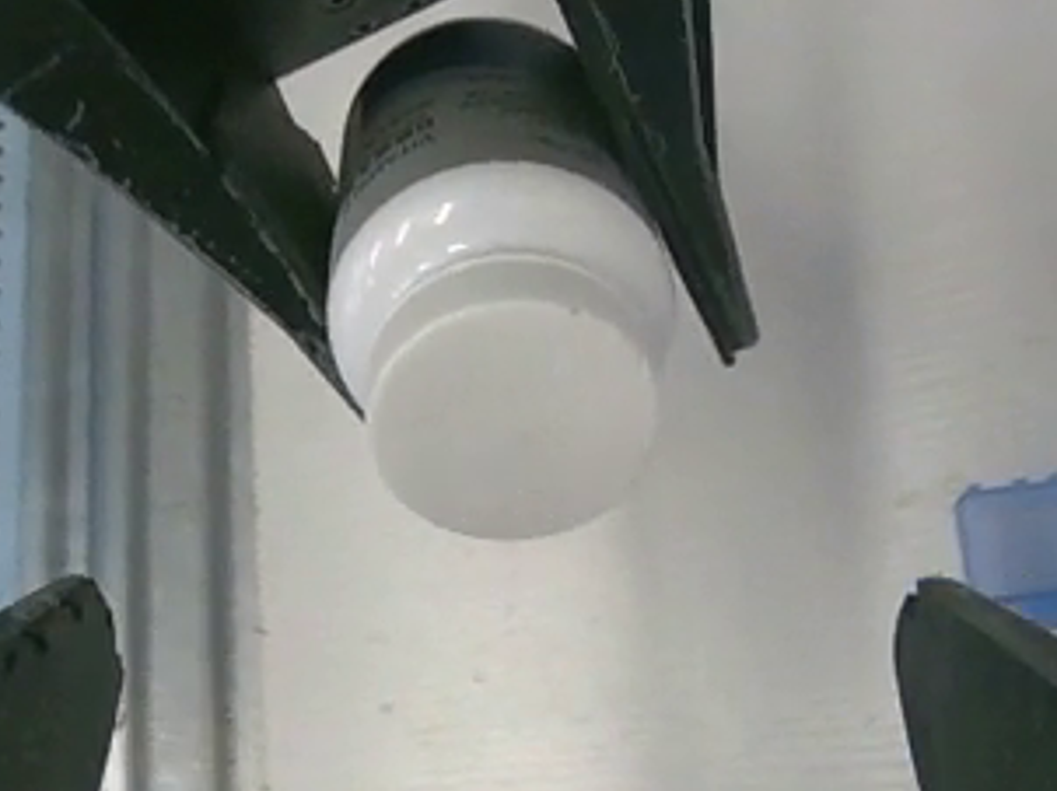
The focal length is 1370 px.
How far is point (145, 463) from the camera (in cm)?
43.7
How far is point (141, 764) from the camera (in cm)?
41.0
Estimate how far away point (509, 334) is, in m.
0.171
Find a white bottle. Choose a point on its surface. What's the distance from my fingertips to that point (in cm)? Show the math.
Where the fingertips would meet: at (510, 609), depth ≈ 14.9 cm
White bottle: at (498, 260), depth ≈ 17.5 cm
Forward = object depth - fingertip depth = 17.5 - 14.9 = 2.6 cm
Right of the fingertips ≈ -0.2 cm
Down from the fingertips ≈ -4.2 cm
Straight-line distance = √(forward² + right² + down²) = √(2.6² + (-0.2)² + (-4.2)²) = 4.9 cm
